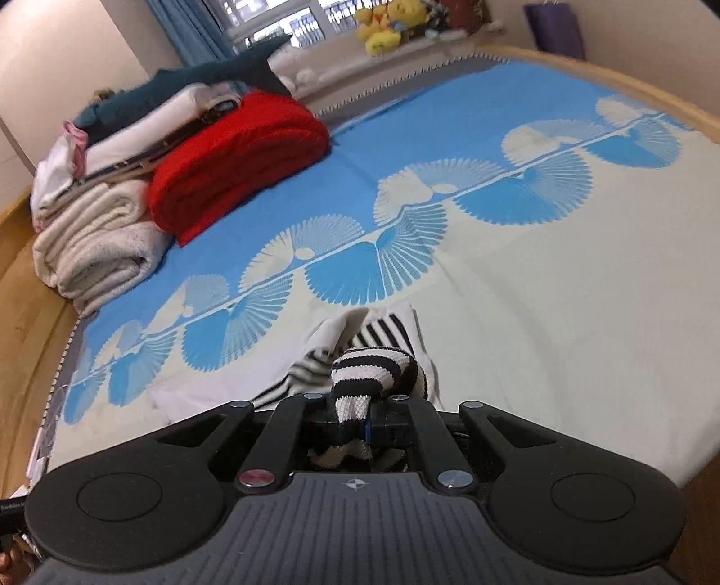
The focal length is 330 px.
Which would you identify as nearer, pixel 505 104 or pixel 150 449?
pixel 150 449

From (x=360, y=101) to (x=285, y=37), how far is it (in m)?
0.483

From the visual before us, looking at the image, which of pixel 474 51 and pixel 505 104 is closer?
pixel 505 104

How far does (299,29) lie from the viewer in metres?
1.575

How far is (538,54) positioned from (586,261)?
3.296 feet

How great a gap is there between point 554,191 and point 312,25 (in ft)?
6.566

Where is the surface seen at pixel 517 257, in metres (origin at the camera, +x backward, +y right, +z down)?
(-0.416, 0.215, -0.059)

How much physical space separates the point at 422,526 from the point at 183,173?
3.204ft

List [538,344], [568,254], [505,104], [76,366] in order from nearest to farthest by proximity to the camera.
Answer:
[538,344]
[568,254]
[505,104]
[76,366]

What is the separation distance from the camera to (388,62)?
1141 millimetres

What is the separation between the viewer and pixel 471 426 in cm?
8.0

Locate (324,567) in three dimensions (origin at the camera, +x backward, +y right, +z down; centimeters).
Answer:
(-3.7, -0.5, 3.8)

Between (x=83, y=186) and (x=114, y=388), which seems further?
(x=83, y=186)

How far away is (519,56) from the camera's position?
0.902m

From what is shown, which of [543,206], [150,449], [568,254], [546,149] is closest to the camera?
[150,449]

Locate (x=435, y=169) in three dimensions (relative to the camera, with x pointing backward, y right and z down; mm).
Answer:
(-635, 159, -269)

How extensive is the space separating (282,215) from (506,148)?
530mm

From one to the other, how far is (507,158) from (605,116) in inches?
12.59

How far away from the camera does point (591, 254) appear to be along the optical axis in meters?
0.364

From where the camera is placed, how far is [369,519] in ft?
0.154

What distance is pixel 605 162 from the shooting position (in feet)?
1.478

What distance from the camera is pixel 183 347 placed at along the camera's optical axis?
0.607 meters

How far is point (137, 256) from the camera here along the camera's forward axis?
89.5 cm
